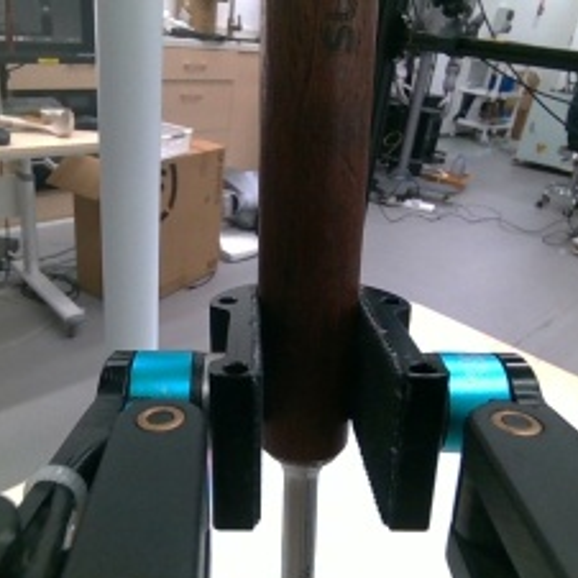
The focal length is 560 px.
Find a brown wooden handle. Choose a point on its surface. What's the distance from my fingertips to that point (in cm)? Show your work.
Where the fingertips would meet: at (298, 343), depth ≈ 11.4 cm
Brown wooden handle: at (320, 31), depth ≈ 8.5 cm
Forward = object depth − fingertip depth = 8.5 − 11.4 = -2.9 cm
Right of the fingertips ≈ 0.1 cm
Down from the fingertips ≈ -5.0 cm
Straight-line distance = √(forward² + right² + down²) = √((-2.9)² + 0.1² + (-5.0)²) = 5.8 cm
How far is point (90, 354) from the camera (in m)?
1.792
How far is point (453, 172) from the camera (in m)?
4.408
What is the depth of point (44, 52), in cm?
175.9
